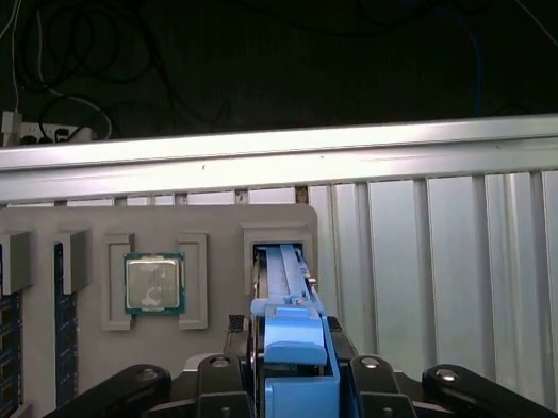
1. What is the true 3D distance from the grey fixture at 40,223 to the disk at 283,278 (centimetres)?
Around 17.3 centimetres.
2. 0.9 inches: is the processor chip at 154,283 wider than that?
Yes.
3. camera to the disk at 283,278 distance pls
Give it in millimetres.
Around 188 millimetres.
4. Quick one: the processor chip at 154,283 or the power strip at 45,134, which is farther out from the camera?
The power strip.
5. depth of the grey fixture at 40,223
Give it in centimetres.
Around 27.0 centimetres.
